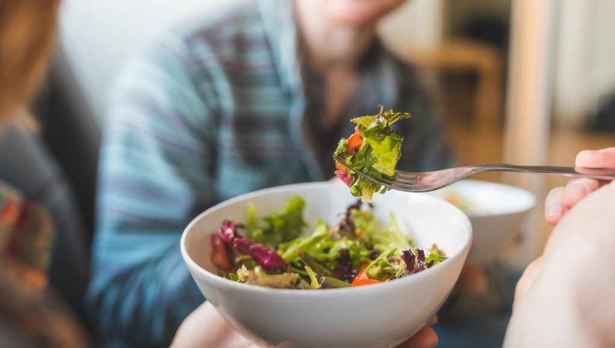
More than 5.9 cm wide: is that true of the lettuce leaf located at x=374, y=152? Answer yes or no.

No

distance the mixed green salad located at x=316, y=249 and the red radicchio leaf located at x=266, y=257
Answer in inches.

About 1.7 in.

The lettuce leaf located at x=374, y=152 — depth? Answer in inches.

I'd say 16.1 in.

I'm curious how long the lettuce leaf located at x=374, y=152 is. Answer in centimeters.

Probably 5.1 cm.

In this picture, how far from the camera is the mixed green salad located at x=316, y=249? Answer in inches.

Estimated at 18.0 in.

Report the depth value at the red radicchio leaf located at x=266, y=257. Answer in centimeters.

42.6 cm from the camera.

